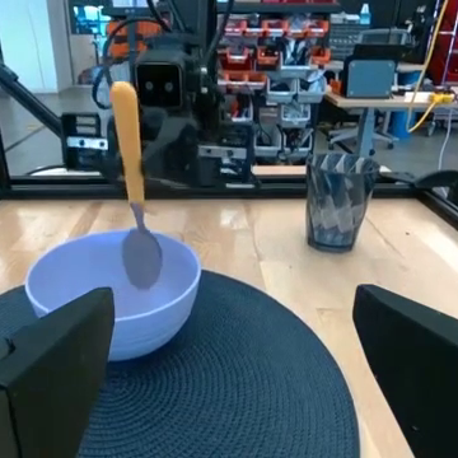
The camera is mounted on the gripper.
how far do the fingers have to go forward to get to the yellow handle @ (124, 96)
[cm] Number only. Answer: 19.7
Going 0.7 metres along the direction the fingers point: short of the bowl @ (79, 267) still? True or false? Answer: False.
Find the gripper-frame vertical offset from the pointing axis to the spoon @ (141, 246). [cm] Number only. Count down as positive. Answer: 10.4
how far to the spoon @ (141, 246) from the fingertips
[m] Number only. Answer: 0.312
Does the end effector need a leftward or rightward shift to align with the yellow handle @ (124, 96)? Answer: left
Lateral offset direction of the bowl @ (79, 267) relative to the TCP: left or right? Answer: left
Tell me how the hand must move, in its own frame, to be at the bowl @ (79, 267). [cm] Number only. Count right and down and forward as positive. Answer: (-12.2, 11.9, 27.0)
